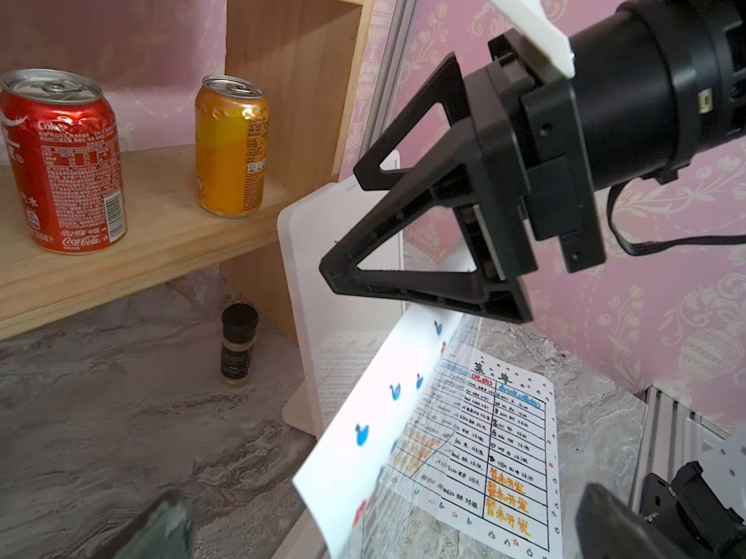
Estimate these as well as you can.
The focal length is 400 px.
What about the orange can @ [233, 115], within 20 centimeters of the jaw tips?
No.
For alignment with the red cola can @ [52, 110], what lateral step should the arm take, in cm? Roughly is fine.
Left 21 centimeters.
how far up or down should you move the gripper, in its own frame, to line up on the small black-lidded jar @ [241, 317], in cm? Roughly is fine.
Down 16 centimeters.
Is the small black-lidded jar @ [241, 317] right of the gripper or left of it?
Left.
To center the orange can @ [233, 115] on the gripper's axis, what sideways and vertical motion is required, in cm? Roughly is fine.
Left 13 centimeters; up 5 centimeters.
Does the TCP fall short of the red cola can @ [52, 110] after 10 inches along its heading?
No.
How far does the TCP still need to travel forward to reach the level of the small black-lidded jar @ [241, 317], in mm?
Approx. 334 millimeters.
